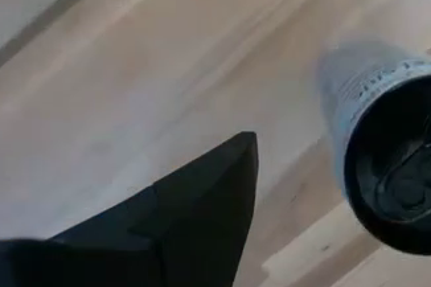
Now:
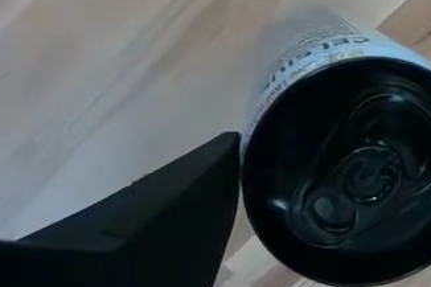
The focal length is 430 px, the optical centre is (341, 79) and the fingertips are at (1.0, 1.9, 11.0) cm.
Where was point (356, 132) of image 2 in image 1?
[430, 130]
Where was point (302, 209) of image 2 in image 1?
[385, 190]
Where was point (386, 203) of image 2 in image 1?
out of view
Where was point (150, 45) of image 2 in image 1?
[217, 63]
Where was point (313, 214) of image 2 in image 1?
[393, 195]
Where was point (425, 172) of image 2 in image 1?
out of view
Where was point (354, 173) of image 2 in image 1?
[426, 163]
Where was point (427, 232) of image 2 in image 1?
out of view
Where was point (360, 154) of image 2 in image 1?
out of view
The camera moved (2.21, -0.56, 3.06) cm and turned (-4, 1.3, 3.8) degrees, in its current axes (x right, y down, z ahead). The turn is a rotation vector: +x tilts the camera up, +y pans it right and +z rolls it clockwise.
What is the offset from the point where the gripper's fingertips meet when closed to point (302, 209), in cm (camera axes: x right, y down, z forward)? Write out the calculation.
In image 1: (385, 190)
Lens distortion: small
Corrected for the turn = (385, 190) rotated by (4, -1.3, -3.8) degrees = (381, 156)
Shift in x = 381 - 302 = 79 px
Pixels from centre = 381 - 341 = 40 px
Depth = (focal length · move right - pixels from centre · move ahead) / shift = (430 · 2.21 - 40 · 3.06) / 79 = (950.3 - 122.4) / 79 = 827.9 / 79 = 10.5 cm
Right of the camera = (x - centre x) · depth / focal length = (302 - 341) · 10.5 / 430 = -1.0 cm
Down from the camera = (y - centre y) · depth / focal length = (209 - 79) · 10.5 / 430 = 3.2 cm
From the fingertips = (right, down, depth) - fingertips = (-1.0, 3.2, 10.5) - (1.0, 1.9, 11.0) = (-2.0, 1.3, -0.5) cm
Is that point where the fingertips would close? maybe
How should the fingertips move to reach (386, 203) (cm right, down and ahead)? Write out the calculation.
In image 1: out of view, so can't triangulate
Estimated depth ≈ 9.9 cm
Right of the camera = (x - centre x) · depth / focal length = (386 - 341) · 9.9 / 430 = 1.0 cm
Down from the camera = (y - centre y) · depth / focal length = (203 - 79) · 9.9 / 430 = 2.9 cm
From the fingertips = (right, down, depth) - fingertips = (1.0, 2.9, 9.9) - (1.0, 1.9, 11.0) = (0.0, 1.0, -1.1) cm
Is that point where the fingertips would close? yes
